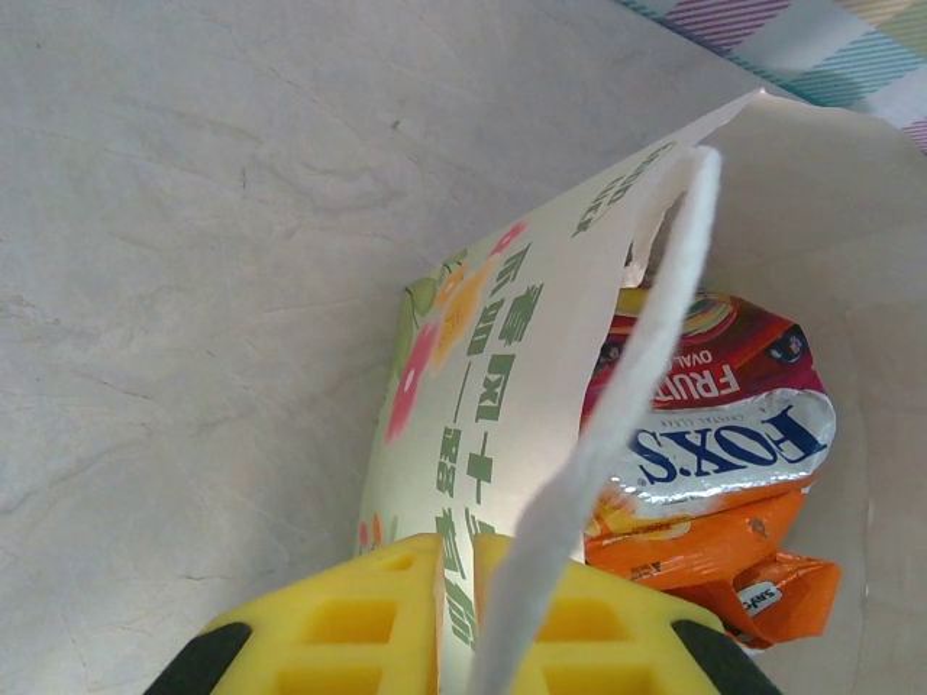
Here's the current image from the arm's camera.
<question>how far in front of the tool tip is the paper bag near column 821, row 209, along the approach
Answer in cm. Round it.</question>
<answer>14</answer>
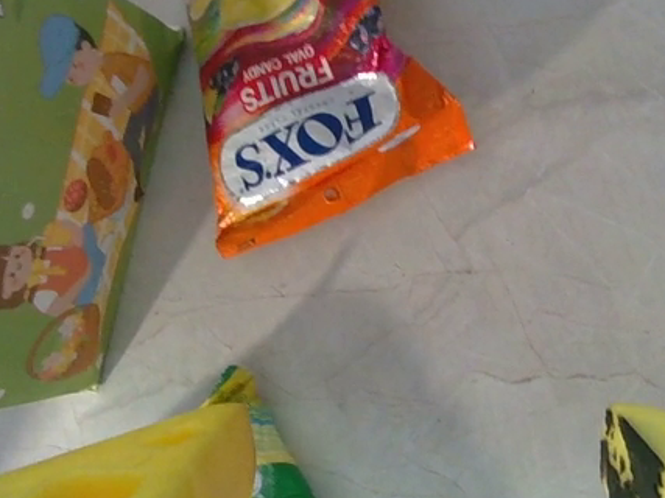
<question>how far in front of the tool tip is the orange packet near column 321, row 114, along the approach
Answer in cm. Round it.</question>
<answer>20</answer>
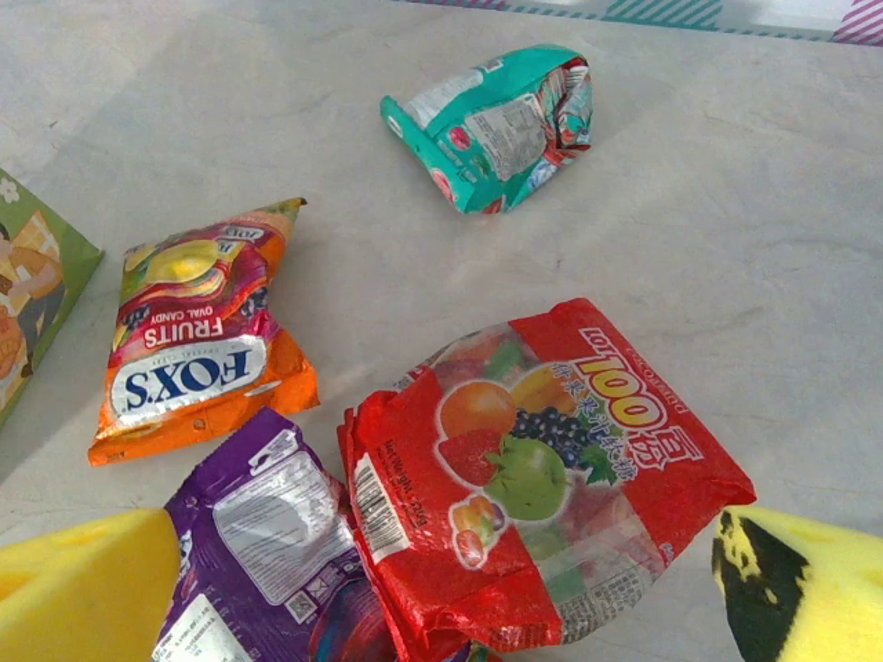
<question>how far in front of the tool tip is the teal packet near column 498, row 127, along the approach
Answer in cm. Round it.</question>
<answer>31</answer>
